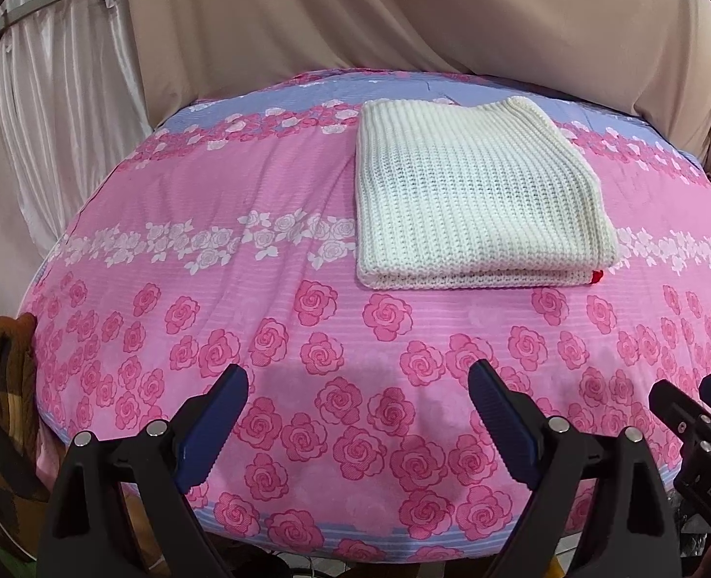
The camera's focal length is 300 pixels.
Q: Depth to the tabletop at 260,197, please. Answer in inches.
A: 11.3
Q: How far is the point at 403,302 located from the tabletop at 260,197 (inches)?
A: 7.1
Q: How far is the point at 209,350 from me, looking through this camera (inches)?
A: 8.0
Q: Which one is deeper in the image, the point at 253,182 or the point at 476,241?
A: point at 253,182
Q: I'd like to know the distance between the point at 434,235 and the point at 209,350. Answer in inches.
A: 7.3
